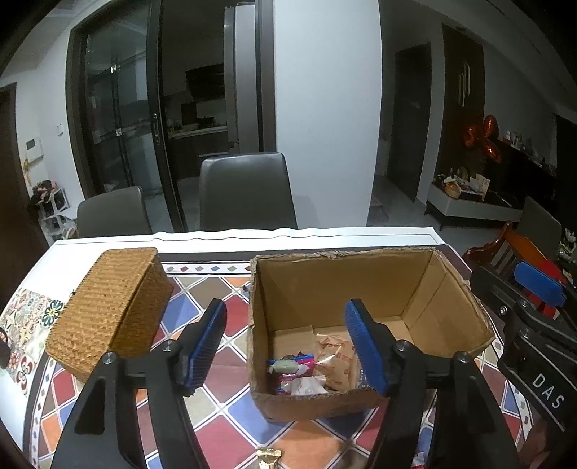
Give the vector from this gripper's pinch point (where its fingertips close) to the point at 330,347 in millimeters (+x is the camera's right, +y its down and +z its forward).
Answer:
(56, 96, 126)

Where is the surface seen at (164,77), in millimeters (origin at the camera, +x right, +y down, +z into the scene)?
(-1848, -2560, 2262)

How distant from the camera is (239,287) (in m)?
0.408

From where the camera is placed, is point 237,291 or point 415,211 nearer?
point 237,291

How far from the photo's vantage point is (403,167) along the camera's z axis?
267.5cm

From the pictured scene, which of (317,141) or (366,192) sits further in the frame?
(366,192)

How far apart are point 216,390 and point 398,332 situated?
28.4 cm

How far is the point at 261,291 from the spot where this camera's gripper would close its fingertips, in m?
0.128

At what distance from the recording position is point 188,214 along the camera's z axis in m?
2.218

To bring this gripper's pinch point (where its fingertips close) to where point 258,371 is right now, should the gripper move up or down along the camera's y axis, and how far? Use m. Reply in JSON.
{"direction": "down", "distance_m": 0.065}

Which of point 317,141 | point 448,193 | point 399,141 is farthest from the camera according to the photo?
point 399,141

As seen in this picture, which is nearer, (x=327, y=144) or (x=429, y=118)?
(x=327, y=144)

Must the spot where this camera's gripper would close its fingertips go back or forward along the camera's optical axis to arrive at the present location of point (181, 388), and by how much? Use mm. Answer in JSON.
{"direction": "back", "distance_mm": 70}

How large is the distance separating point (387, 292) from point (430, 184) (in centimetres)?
238.5

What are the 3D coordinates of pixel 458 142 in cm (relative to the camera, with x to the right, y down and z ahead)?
(187.5, -111.2, 166.4)

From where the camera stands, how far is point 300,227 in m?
1.467

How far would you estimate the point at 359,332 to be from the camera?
0.304 feet

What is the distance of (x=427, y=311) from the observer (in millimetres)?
258

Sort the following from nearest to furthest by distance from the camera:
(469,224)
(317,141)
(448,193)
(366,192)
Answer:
(317,141) → (366,192) → (448,193) → (469,224)

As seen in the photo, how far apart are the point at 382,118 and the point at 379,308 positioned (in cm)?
345.3

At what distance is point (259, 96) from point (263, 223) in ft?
2.348

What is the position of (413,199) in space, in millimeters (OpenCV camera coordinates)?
(1645, -592, 2485)

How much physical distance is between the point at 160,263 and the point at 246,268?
0.176 metres

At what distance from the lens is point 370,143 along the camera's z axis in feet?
3.729

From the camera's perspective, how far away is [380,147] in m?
2.941

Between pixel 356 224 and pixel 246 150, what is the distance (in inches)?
35.01

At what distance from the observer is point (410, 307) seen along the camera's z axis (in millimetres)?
298
